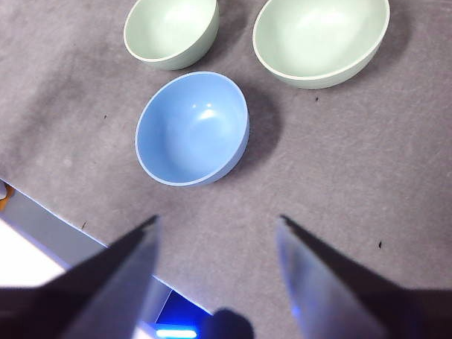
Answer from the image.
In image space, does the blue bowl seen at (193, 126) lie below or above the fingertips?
The blue bowl seen at (193, 126) appears above the fingertips in the image.
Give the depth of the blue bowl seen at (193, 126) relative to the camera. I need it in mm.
Close to 422 millimeters.
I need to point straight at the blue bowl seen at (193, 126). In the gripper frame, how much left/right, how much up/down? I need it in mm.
Move 34 millimeters left and 42 millimeters down.
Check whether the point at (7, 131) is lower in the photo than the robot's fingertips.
No.
